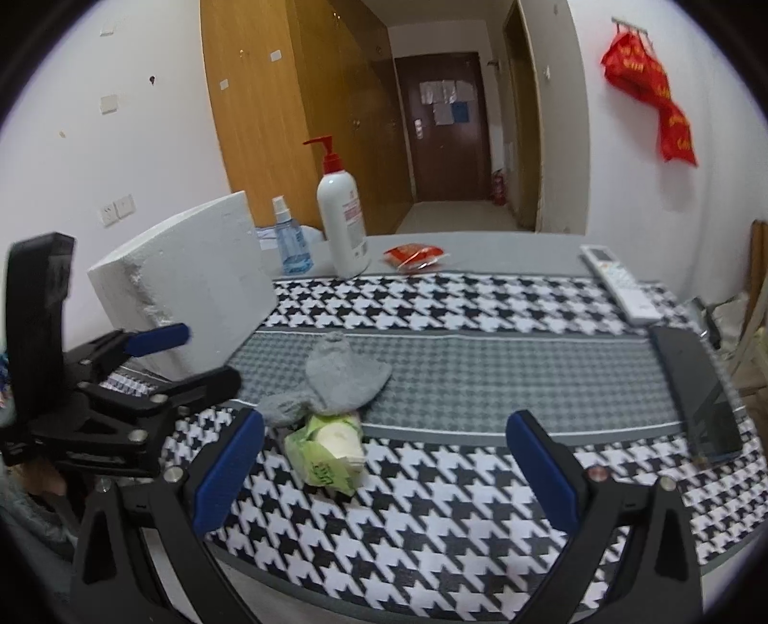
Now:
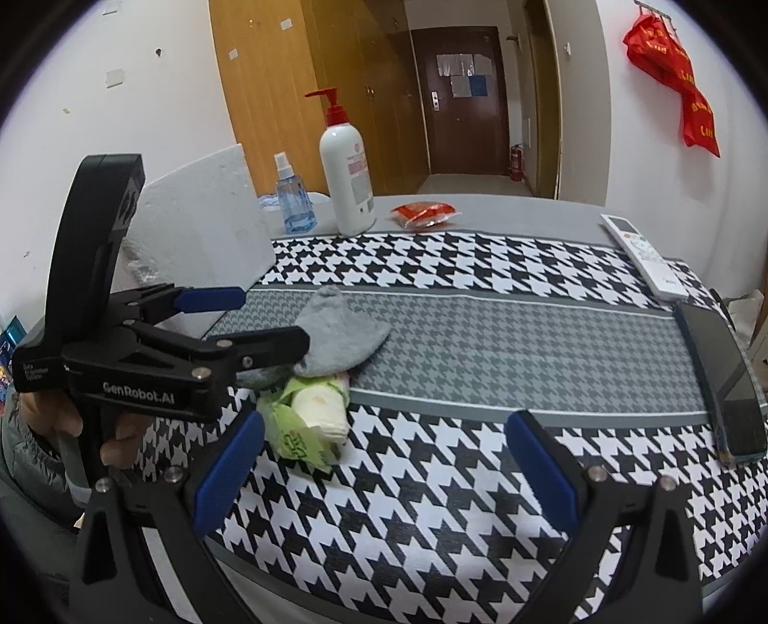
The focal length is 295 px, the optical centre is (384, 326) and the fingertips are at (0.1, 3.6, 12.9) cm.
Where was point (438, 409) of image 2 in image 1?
[439, 438]
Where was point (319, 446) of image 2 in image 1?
[346, 473]
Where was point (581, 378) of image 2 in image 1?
[560, 403]
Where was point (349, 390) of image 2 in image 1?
[361, 426]
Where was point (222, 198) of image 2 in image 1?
[227, 245]
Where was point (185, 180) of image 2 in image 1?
[193, 228]
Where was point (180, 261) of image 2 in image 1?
[190, 306]
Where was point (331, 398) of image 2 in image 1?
[348, 433]
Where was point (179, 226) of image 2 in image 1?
[189, 272]
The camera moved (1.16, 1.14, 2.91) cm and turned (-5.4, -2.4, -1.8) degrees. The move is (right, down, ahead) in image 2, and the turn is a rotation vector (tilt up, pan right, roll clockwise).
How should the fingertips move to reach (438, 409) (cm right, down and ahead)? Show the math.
Same point in image 1: (439, 438)
Lens distortion: small
With the camera's turn undone = (439, 438) rotated by (5.4, 2.4, 1.8) degrees = (447, 410)
Shift in x = 447 − 438 = 9 px, too small to triangulate
Estimated depth ≈ 16.6 cm
Right of the camera ≈ 3.2 cm
Down from the camera ≈ 4.8 cm
Offset = (right, down, depth) − fingertips = (3.2, 4.8, 16.6) − (0.1, 3.6, 12.9) = (3.1, 1.2, 3.7) cm
If I closed now, would that point be between the fingertips? no
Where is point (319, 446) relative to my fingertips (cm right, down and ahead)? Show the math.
Same point in image 1: (346, 473)
Lens distortion: small
With the camera's turn undone = (346, 473) rotated by (5.4, 2.4, 1.8) degrees = (356, 438)
Shift in x = 356 − 319 = 37 px
Pixels from centre = 356 − 384 = -28 px
Depth = (focal length × move right − pixels from centre × move ahead) / shift = (295 × 1.16 − (-28) × 2.91) / 37 = (342.2 − (-81.48)) / 37 = 423.68 / 37 = 11.5 cm
Right of the camera ≈ -2.7 cm
Down from the camera ≈ 5.0 cm
Offset = (right, down, depth) − fingertips = (-2.7, 5.0, 11.5) − (0.1, 3.6, 12.9) = (-2.8, 1.4, -1.4) cm
If I closed now, would that point be between the fingertips? maybe
